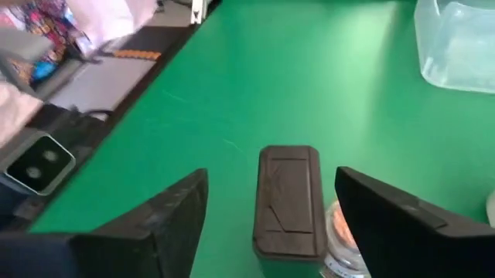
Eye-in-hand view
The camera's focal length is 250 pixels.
the pepper tin seen at (x=288, y=198) along-axis offset from the fingertips - 1.2 centimetres
TCP correction for the pepper tin seen at (x=288, y=198) - 1.0 centimetres right / 1.6 centimetres down
